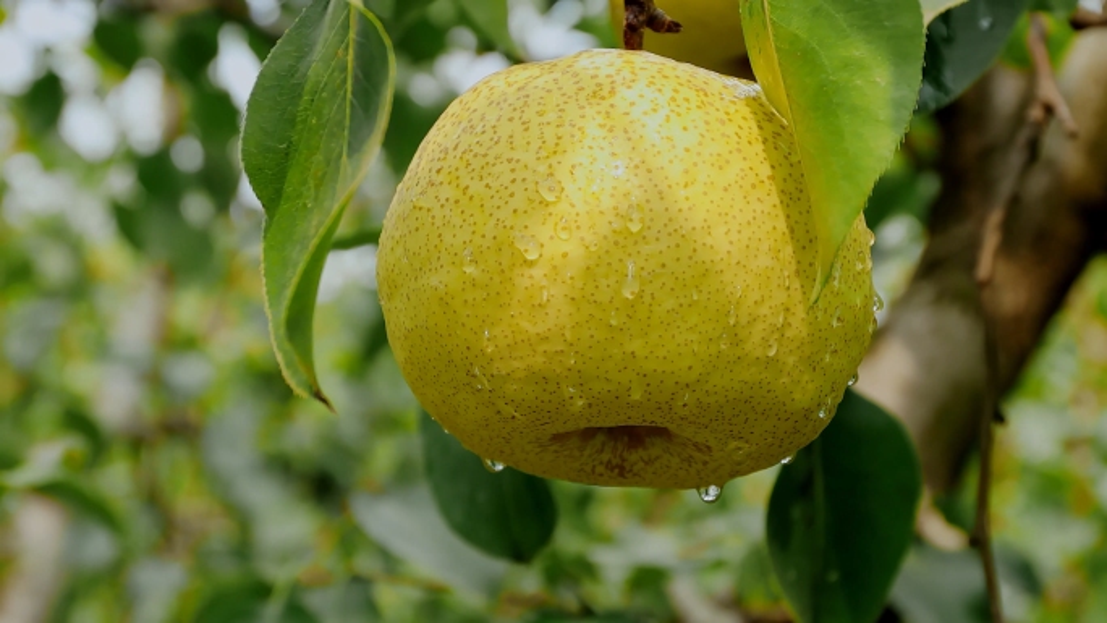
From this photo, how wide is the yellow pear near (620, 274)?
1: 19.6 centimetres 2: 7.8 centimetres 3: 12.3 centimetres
2
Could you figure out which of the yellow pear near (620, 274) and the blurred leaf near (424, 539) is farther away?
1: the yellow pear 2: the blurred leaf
2
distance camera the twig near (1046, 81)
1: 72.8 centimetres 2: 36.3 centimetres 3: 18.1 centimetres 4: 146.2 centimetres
2
